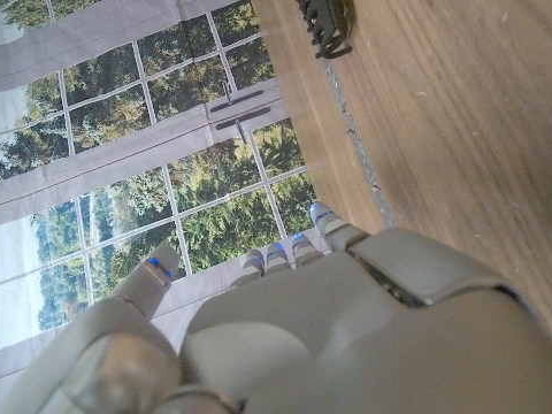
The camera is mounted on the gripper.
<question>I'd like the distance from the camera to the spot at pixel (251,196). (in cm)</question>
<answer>Approximately 52.6 cm.</answer>
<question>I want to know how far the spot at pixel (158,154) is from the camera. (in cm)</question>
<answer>Roughly 55.4 cm from the viewpoint.</answer>
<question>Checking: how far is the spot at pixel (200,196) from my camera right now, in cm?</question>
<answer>The depth is 52.8 cm.</answer>
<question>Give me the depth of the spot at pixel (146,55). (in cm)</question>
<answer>I'd say 62.0 cm.</answer>
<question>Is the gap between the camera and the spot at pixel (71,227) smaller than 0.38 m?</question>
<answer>no</answer>
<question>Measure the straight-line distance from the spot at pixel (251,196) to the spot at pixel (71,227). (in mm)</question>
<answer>They're about 379 mm apart.</answer>
